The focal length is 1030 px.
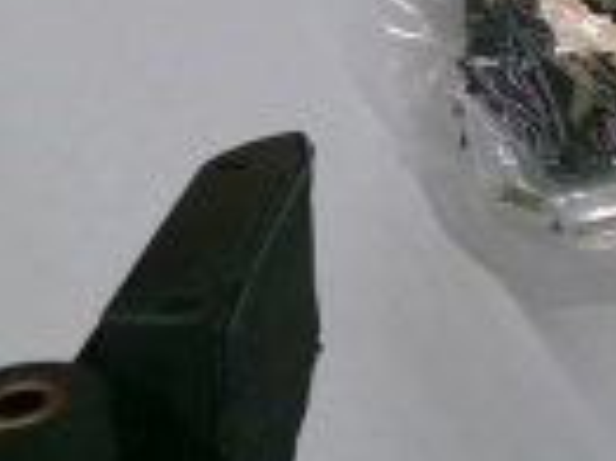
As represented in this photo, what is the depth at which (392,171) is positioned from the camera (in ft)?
0.83

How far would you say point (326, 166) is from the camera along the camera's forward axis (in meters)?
0.26

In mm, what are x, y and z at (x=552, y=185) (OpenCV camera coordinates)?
(55, -10, 227)

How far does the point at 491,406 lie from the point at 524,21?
96 millimetres

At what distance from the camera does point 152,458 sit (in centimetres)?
7.5

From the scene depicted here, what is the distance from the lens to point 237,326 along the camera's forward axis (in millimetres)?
75

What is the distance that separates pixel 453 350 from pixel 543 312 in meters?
0.02

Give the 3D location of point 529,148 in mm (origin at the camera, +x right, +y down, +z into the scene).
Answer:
(51, -19, 233)

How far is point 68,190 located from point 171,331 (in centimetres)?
19.8

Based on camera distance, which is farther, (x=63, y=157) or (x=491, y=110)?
(x=63, y=157)

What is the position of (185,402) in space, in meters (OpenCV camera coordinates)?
(-0.008, 0.012, 0.074)

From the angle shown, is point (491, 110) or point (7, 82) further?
point (7, 82)

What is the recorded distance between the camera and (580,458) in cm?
21.1

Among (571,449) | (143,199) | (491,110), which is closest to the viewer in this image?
(571,449)

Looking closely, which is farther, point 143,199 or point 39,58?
point 39,58

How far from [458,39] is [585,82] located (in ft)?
0.11

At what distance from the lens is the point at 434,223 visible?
244 mm

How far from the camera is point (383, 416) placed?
221 millimetres

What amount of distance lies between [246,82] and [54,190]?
0.181 feet

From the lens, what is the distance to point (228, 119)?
0.27m

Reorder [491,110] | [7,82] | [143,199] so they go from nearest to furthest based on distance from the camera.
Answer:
[491,110]
[143,199]
[7,82]

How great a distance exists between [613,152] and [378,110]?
0.06 m

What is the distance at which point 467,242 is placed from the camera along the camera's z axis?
0.24 m
